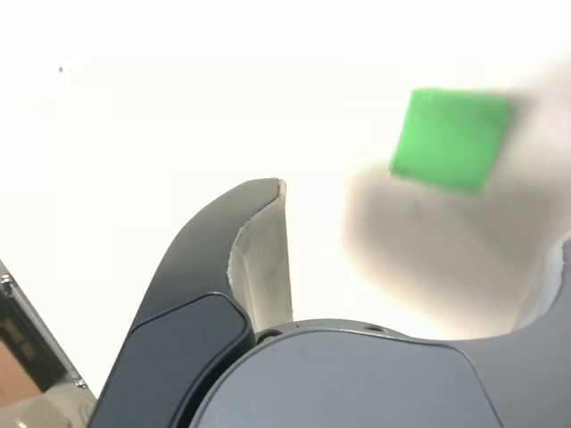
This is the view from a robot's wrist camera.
### I need the actual distance from point (443, 84) to point (106, 294), not the on-screen one.
13.9 inches

### I need the actual distance from point (124, 55) to point (420, 294), not the on-screen one.
10.2 inches

### I need the actual distance from point (481, 319) to point (71, 220), not the on-screen one.
13.9 inches

### Which is farther from the spot the photo was taken from, point (71, 220) or point (420, 294)?
point (71, 220)

### Is point (106, 294) in front of point (294, 127), as seen from the camera? (yes/no)
no

### camera to point (481, 319) distance pls
8.3 inches

### What's the depth to point (124, 55)?
9.6 inches

